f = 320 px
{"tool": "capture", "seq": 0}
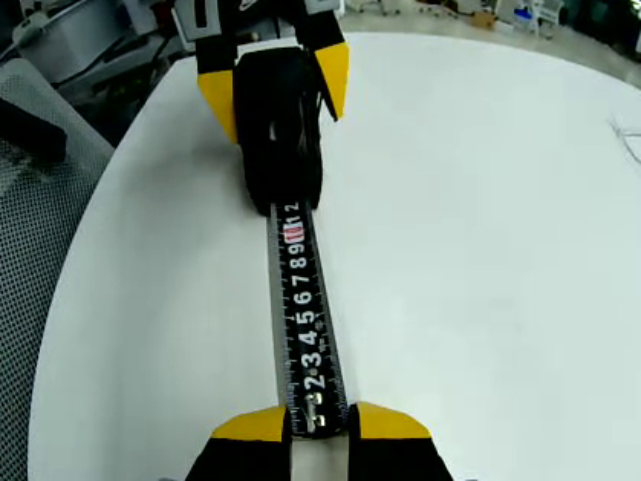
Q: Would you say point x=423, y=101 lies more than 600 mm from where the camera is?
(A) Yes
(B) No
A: (B)
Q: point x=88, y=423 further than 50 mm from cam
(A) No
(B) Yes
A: (B)
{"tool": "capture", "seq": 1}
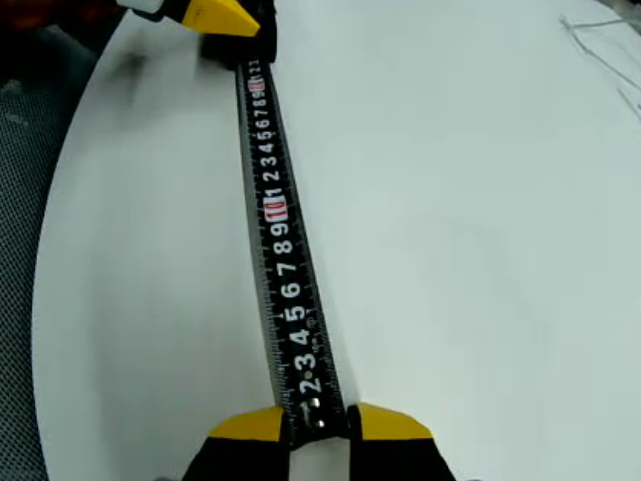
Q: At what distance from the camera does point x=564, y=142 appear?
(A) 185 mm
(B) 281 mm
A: (A)
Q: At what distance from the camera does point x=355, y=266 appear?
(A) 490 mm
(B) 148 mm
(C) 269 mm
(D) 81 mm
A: (B)
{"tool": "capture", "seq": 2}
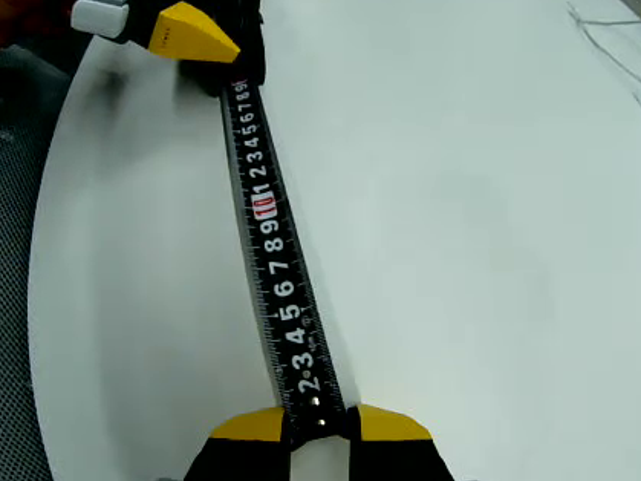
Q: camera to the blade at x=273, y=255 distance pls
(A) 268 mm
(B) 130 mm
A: (B)
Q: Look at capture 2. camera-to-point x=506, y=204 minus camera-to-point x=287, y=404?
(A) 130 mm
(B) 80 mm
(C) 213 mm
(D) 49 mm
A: (D)
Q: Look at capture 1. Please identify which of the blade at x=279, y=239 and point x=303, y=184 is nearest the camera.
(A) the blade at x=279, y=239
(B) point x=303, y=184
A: (A)
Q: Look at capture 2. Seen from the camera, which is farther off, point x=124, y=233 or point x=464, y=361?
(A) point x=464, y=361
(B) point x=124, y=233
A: (B)
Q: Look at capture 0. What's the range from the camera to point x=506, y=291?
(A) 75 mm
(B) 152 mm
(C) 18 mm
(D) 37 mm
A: (B)
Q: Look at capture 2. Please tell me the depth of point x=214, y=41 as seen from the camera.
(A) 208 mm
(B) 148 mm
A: (B)
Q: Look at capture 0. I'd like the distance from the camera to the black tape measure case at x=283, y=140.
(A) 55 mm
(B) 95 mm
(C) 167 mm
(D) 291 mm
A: (C)
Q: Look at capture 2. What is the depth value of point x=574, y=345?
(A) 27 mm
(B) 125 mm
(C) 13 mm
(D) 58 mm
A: (B)
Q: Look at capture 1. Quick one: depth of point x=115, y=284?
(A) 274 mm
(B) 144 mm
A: (B)
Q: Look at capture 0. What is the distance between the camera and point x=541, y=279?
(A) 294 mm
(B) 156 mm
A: (B)
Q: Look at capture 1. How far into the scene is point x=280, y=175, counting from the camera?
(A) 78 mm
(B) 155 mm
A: (B)
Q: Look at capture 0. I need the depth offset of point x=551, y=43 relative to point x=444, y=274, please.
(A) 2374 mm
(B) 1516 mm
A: (A)
